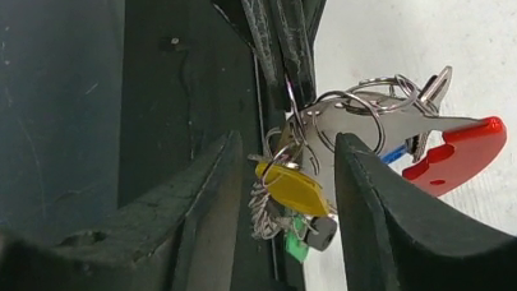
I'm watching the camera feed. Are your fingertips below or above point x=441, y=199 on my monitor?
above
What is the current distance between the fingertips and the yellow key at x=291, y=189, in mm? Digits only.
33
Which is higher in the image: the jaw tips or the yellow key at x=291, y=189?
the jaw tips
